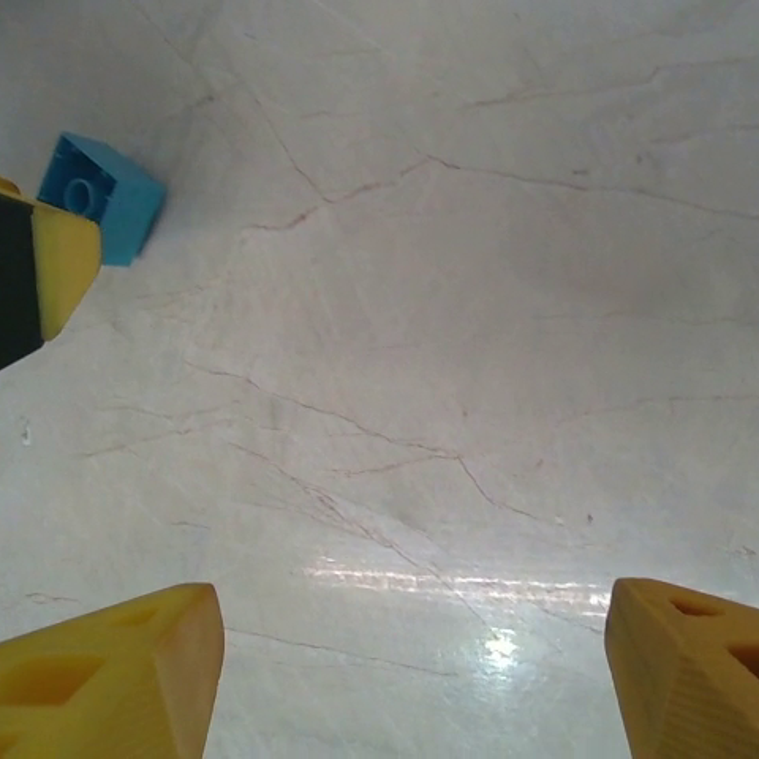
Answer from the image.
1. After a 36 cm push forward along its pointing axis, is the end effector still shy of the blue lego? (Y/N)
N
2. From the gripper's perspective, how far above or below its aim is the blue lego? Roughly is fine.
4 cm up
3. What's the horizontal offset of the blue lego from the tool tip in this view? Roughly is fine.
11 cm left
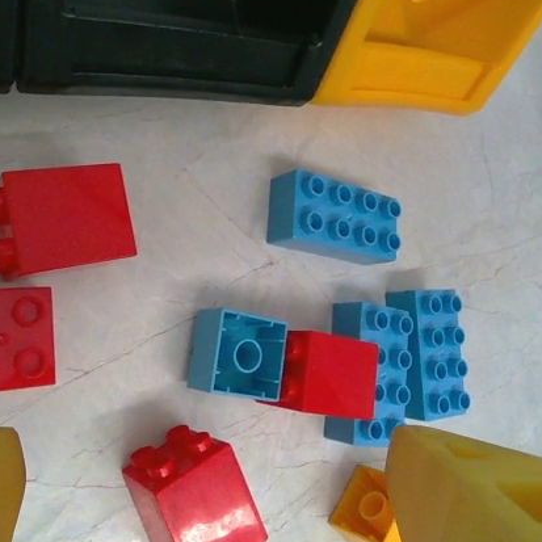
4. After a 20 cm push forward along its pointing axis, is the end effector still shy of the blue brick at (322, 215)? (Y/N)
N
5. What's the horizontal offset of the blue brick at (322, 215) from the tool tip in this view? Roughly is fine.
5 cm right
